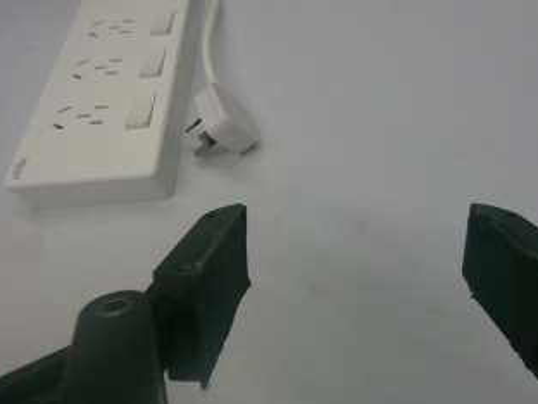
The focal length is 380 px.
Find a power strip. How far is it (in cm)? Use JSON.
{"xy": [97, 154], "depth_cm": 21.3}
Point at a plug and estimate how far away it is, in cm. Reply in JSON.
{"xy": [231, 133], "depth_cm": 21.8}
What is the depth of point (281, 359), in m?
0.177
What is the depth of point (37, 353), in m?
0.183
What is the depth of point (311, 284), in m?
0.196
